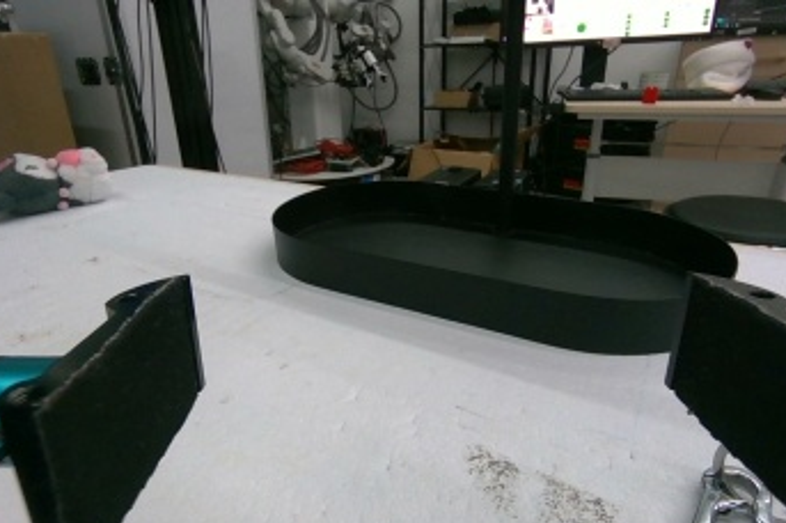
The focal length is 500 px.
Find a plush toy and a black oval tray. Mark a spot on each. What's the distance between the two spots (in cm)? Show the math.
Plush toy: at (30, 184), depth ≈ 46.9 cm
Black oval tray: at (422, 242), depth ≈ 38.2 cm
Difference across the image ≈ 36.9 cm
Depth difference = 46.9 − 38.2 = 8.7 cm
Distance = √(difference across the image² + depth difference²) = √(36.9² + 8.7²) = 37.9 cm
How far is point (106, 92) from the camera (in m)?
2.08
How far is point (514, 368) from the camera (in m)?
0.23
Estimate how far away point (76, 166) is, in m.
0.49
